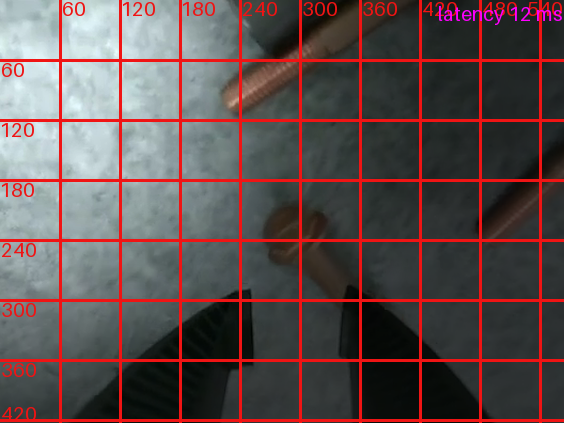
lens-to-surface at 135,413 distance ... 8.7 centimetres.
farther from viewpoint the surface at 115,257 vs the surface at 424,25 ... The surface at 115,257.
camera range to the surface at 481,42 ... 13.4 centimetres.
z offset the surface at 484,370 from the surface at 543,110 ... 3.4 centimetres.
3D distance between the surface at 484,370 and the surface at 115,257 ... 13.6 centimetres.
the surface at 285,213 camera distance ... 14.3 centimetres.
